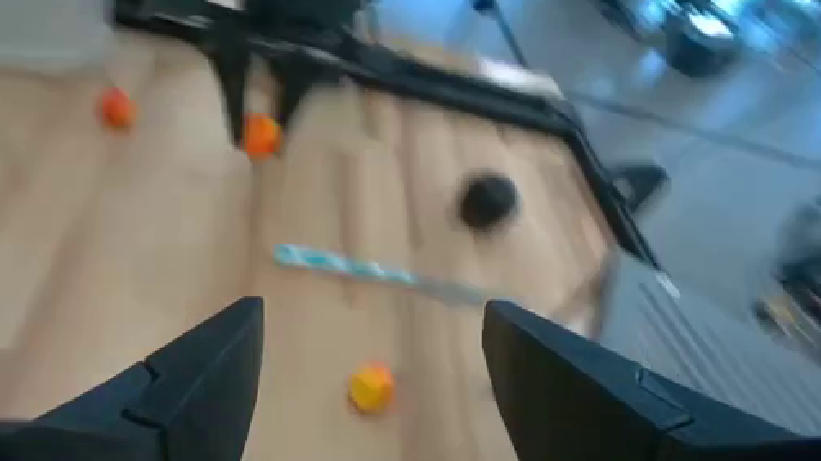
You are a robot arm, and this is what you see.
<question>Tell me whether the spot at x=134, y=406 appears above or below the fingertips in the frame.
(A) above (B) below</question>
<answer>B</answer>
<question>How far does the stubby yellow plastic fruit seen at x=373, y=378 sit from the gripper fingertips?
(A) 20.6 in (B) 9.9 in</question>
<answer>B</answer>
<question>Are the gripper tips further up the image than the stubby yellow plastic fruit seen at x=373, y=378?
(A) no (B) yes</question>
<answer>B</answer>
